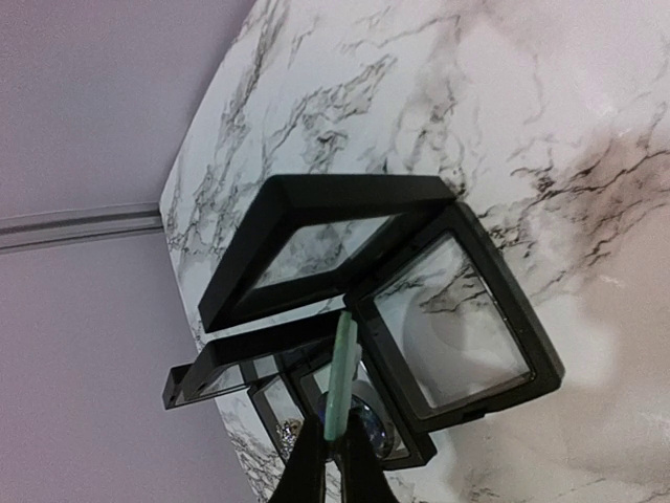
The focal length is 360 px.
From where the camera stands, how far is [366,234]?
0.139 metres

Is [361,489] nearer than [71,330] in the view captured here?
Yes

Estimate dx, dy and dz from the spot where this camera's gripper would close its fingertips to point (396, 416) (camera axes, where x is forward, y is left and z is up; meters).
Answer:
(0.048, -0.027, -0.021)

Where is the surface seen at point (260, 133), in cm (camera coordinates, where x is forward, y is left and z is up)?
(20.7, 4.4, 6.8)

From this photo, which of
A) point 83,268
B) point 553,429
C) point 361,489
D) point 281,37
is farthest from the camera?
point 83,268

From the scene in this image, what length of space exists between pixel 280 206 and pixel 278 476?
28.2 centimetres

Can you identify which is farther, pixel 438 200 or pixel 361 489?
pixel 438 200

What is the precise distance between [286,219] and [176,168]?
1.011ft

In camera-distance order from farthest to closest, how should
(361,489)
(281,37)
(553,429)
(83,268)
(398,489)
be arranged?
(83,268) > (281,37) > (398,489) > (553,429) > (361,489)

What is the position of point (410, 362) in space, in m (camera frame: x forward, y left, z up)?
(0.142, -0.033, -0.048)

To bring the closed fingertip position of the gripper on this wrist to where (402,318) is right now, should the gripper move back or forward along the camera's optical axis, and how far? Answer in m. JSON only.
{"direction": "forward", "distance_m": 0.051}

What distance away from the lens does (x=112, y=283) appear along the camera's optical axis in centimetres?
37.0

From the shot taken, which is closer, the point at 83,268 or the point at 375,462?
the point at 375,462

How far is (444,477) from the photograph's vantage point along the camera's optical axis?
13.5 cm

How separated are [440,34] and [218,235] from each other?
8.46 inches

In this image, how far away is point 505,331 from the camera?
109mm

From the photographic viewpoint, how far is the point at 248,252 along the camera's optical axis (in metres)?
0.083

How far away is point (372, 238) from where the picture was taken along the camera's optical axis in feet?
0.447

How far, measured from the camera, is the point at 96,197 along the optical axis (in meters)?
0.339

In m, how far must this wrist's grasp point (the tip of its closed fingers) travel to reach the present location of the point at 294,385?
0.112

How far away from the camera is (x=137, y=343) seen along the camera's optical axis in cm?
36.0

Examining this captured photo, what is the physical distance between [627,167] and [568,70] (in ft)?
0.109

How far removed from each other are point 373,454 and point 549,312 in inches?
2.77

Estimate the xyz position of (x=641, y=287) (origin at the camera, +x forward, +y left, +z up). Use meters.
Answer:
(0.075, -0.088, -0.012)

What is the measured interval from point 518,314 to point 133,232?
1.429ft

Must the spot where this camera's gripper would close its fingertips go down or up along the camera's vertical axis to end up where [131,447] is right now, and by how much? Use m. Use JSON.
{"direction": "down", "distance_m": 0.166}

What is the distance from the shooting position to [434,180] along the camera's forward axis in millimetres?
112
